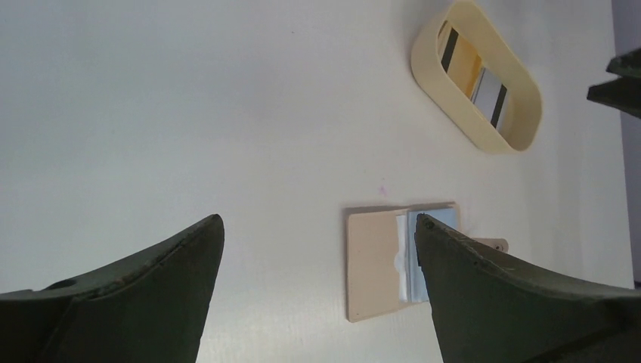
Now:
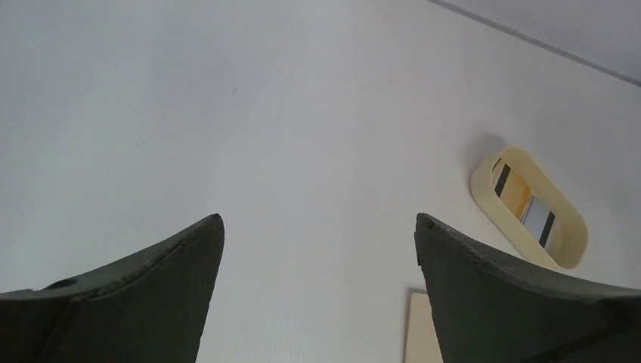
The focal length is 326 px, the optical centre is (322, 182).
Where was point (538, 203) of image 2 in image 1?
[489, 76]
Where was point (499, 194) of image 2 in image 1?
[446, 69]
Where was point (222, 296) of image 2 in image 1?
hidden
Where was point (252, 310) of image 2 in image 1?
hidden
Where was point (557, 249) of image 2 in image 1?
[509, 127]
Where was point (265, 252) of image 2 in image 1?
[127, 206]
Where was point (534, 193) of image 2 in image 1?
[484, 65]
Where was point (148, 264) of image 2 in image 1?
on the gripper
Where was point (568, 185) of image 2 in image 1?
[520, 49]
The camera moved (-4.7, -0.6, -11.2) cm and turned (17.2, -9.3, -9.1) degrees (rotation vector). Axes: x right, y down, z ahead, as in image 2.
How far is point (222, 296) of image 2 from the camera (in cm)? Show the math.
Same point in image 1: hidden, so can't triangulate
Depth by eye ~ 32.5 cm
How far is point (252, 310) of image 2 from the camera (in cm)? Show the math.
Same point in image 1: hidden, so can't triangulate
Depth by eye ~ 33.1 cm
